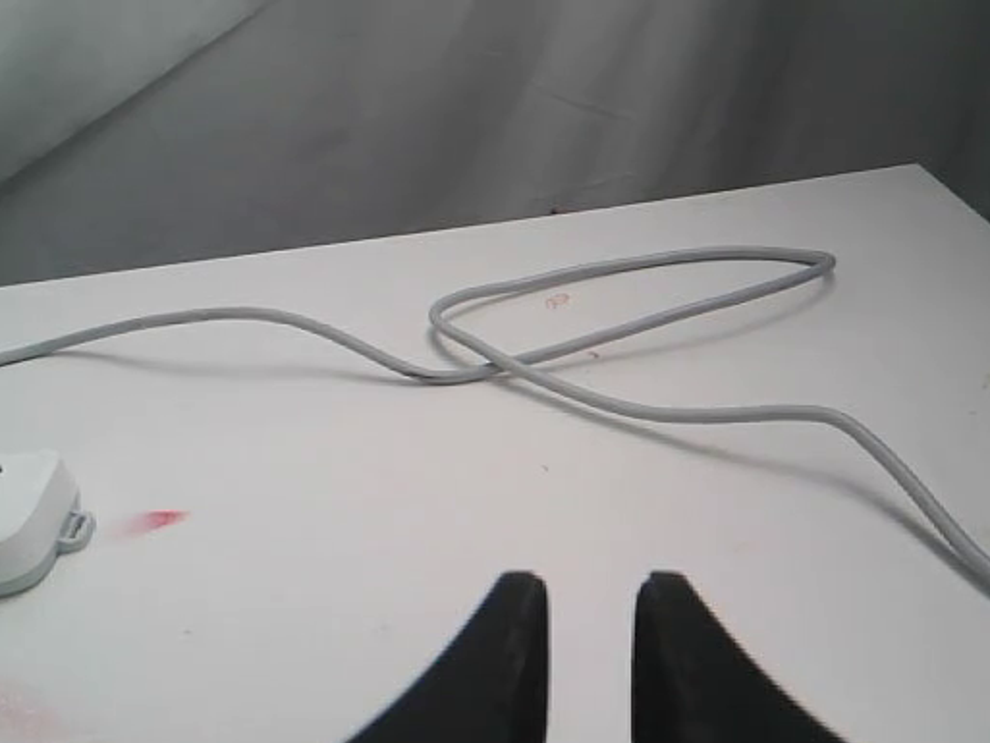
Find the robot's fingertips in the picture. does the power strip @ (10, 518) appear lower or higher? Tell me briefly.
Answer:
The power strip @ (10, 518) is higher in the picture.
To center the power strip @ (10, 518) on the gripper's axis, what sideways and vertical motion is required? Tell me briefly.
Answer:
You'd move 22.8cm left and 9.8cm down.
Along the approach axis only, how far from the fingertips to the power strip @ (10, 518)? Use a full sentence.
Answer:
Along the tool axis, the power strip @ (10, 518) sits beyond the tool tip by 25.2cm.
